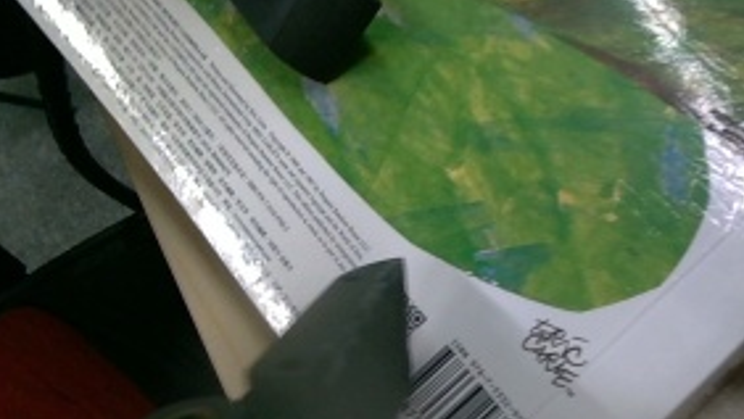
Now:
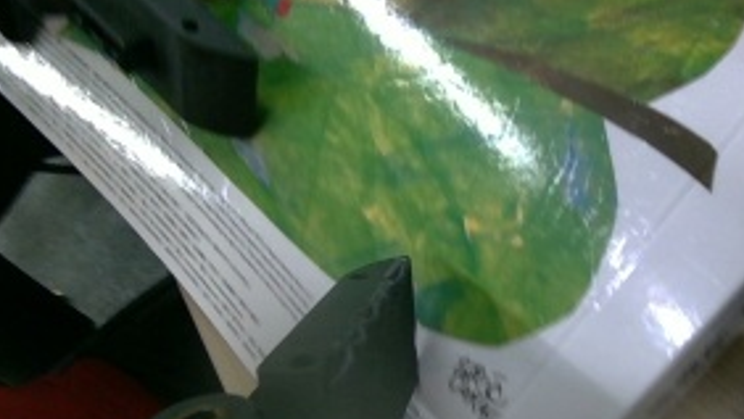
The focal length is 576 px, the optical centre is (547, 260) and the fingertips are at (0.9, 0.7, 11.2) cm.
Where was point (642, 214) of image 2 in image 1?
[729, 209]
